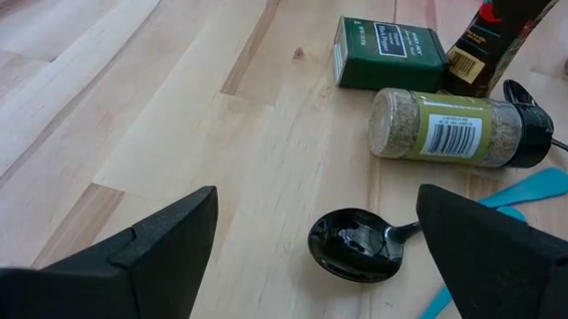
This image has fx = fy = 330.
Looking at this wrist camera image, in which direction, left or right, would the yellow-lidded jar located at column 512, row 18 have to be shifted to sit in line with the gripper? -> Left.
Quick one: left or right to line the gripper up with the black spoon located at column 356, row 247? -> Right.
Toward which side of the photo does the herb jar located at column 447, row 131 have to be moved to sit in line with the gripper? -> Left.
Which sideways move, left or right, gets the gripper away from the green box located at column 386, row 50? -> Left.
